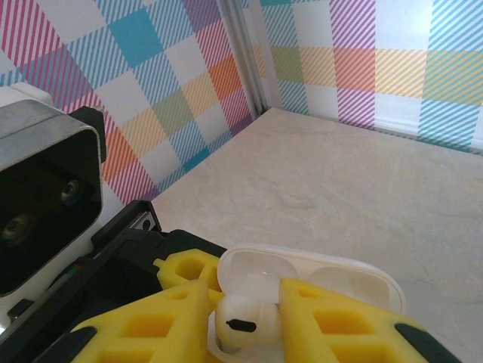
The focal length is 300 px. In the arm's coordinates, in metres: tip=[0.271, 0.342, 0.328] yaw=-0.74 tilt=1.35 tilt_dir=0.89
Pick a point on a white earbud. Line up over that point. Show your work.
White earbud: at (243, 321)
Spot straight below the gripper: (242, 294)
Gap right in the image ≈ 0.000 m
Gap up in the image ≈ -0.009 m
Image right, in the arm's axes = (cos(yaw), sin(yaw)) = (cos(-0.74), sin(-0.74)) = (0.738, -0.674)
Image up, in the arm's axes = (-sin(yaw), cos(yaw)) = (0.674, 0.738)
Move = gap right × image right + gap up × image up = 0.000 × (0.738, -0.674) + (-0.009) × (0.674, 0.738) = (-0.006, -0.007) m
New position = tip + move = (0.271, 0.342) + (-0.006, -0.007) = (0.265, 0.335) m
Length of the move = √((-0.006)² + (-0.007)²) = 0.009 m
Lined up before the move (within 0.02 m)? 0.009 < 0.02, so yes
